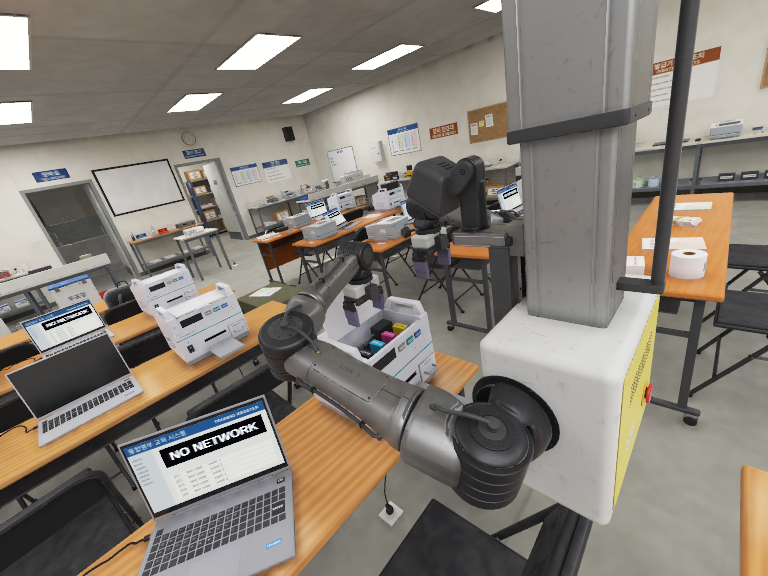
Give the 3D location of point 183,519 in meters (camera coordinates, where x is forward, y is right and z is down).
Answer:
(0.882, -0.528, 0.609)

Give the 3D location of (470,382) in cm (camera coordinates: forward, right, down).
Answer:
(221.2, 57.1, 62.4)

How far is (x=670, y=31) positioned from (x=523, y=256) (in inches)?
243.38

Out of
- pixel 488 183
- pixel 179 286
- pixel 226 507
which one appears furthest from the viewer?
pixel 488 183

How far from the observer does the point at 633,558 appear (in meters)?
1.203

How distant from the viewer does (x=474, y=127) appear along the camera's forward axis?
21.632ft

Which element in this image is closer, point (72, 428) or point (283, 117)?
point (72, 428)

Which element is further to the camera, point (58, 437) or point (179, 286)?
point (179, 286)

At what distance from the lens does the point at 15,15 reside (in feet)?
7.785

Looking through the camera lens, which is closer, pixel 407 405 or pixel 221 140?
pixel 407 405

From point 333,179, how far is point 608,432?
10.450 m

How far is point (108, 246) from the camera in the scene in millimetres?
8953

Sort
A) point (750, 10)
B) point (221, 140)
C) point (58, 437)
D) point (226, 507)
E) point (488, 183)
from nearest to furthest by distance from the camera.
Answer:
point (226, 507) < point (58, 437) < point (750, 10) < point (488, 183) < point (221, 140)

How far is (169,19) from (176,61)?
1.121m

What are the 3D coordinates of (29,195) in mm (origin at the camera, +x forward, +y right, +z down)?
(8209, -8688, -2267)

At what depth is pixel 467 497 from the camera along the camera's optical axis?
0.430 metres

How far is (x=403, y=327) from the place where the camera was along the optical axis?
1101 mm

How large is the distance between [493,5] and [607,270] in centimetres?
536.1

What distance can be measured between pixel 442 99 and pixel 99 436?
24.213 ft

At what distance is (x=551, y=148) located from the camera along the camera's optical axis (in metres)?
0.410

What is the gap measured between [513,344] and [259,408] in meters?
0.725

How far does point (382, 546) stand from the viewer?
4.616ft

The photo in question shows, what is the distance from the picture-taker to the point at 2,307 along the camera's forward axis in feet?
19.090
